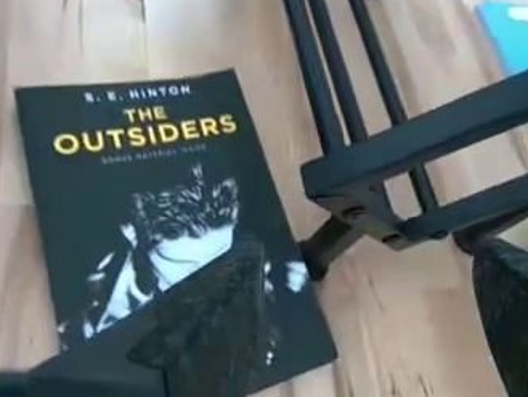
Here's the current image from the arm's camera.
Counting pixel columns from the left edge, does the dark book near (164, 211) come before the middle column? yes
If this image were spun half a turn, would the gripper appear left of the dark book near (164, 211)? yes
